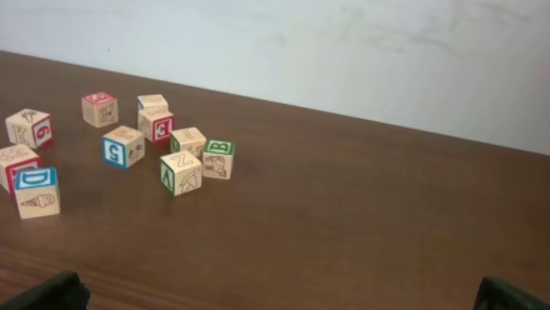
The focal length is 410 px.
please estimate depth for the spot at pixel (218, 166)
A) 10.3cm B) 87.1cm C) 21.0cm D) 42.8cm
D)
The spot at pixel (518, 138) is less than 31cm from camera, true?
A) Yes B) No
B)
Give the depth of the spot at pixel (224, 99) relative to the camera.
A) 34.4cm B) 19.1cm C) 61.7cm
C)
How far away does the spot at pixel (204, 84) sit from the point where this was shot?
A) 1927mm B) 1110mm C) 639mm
C)
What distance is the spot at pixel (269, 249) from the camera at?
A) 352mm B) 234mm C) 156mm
A)
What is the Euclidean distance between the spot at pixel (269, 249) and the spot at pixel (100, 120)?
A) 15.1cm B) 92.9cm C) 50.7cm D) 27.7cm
D)
